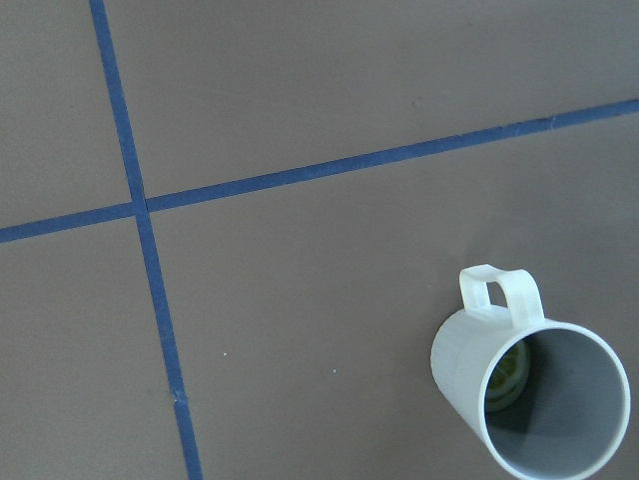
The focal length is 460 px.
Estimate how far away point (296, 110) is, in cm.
33.4
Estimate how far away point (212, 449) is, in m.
0.330
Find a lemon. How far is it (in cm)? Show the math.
Pixel: (508, 372)
Edge pixels: (494, 412), (525, 342)
Size in the image = √((525 - 494)² + (412 - 342)²) = 77 px
Actual size ≈ 5.4 cm
Distance = focal length · actual size / size in the image = 460 · 5.4 / 77 = 32.3 cm
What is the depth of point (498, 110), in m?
0.342
